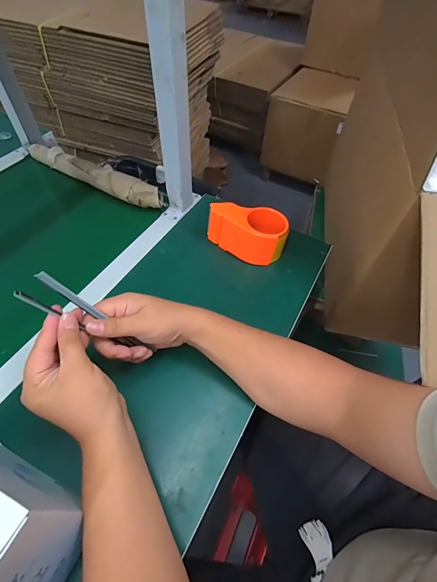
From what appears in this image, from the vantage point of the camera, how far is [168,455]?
383mm

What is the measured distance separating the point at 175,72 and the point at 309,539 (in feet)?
2.22

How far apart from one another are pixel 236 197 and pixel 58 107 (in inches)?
54.26

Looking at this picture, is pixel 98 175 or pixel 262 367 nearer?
pixel 262 367

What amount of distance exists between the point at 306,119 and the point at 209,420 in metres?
1.69

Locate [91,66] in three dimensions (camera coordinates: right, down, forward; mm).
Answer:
(-418, -742, 1001)

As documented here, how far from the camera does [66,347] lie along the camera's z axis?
0.31 metres

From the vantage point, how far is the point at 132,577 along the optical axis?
10.12 inches

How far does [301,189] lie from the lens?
1914 mm

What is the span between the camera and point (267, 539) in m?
0.53

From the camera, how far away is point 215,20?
1.18 m

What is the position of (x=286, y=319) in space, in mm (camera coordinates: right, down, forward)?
(119, 50, 527)

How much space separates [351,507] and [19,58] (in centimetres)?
154.5

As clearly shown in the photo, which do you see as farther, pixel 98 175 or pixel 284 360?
pixel 98 175

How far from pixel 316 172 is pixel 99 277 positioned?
1.58 m

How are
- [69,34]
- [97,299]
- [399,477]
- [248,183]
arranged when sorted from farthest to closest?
[248,183]
[69,34]
[97,299]
[399,477]

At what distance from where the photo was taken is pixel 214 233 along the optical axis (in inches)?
22.64

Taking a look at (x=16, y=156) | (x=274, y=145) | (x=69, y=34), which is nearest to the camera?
(x=16, y=156)

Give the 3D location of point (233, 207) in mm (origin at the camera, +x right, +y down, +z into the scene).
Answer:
(28, -151, 546)

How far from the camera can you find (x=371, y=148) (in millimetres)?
628

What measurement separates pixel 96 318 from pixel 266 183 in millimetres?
1979

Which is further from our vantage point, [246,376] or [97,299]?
[97,299]

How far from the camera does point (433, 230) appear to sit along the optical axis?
1.654 feet
